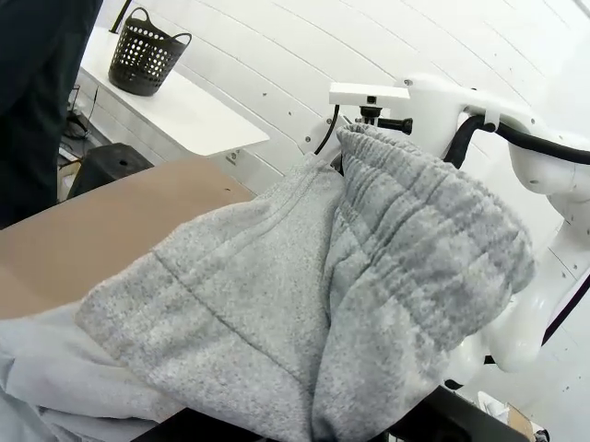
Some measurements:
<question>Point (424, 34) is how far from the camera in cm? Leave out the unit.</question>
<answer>139.1</answer>
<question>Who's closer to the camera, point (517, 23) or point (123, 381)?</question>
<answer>point (123, 381)</answer>
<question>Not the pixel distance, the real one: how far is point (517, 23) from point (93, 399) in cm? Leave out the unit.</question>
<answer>204.2</answer>
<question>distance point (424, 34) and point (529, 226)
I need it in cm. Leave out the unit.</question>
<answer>116.8</answer>
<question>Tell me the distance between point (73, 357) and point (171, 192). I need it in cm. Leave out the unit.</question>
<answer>40.2</answer>
